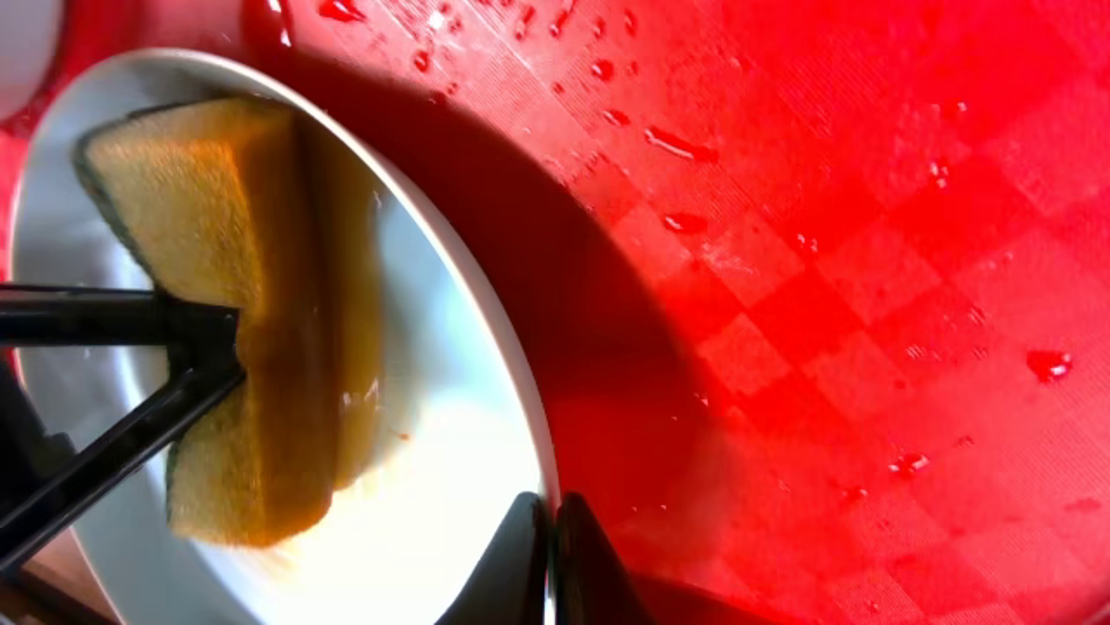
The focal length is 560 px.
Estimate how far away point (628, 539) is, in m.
0.123
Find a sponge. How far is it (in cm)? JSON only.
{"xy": [191, 172], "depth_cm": 10.9}
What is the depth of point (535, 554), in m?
0.072
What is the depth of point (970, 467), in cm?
8.6
